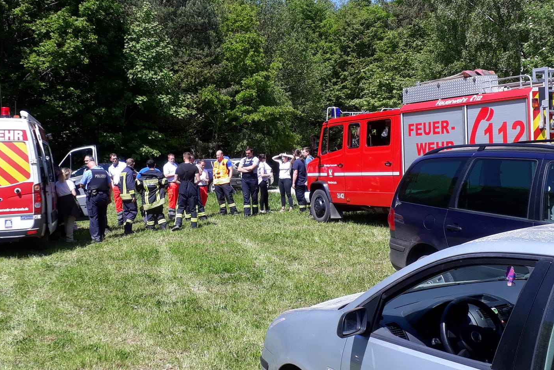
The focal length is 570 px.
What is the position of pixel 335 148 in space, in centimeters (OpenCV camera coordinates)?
(136, -86, 1333)

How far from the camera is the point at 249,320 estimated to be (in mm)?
6146

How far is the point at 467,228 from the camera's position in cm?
527

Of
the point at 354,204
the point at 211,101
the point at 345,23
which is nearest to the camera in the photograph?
the point at 354,204

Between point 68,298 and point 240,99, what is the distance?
92.2ft

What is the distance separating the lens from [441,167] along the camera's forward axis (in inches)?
233

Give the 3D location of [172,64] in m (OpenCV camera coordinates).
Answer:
(-6.23, -7.22, 34.15)

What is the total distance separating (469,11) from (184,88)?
1635cm

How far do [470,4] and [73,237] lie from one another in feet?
75.7

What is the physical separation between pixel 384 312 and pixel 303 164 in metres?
12.7

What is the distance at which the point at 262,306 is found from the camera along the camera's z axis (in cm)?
668

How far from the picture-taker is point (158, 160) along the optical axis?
32574 millimetres

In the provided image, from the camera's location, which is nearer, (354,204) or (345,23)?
(354,204)

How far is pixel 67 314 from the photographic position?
662 cm

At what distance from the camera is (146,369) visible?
4.94m

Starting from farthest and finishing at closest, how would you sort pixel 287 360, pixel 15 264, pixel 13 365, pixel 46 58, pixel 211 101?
pixel 211 101, pixel 46 58, pixel 15 264, pixel 13 365, pixel 287 360

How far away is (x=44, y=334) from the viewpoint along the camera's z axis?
5.88 metres

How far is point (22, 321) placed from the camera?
635 centimetres

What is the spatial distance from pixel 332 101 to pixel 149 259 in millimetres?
35906

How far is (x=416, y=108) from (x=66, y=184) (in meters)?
7.28

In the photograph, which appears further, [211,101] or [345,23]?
[345,23]

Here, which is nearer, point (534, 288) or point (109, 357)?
point (534, 288)

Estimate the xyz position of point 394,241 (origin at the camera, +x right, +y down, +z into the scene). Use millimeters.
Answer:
(1332, 641, 6443)
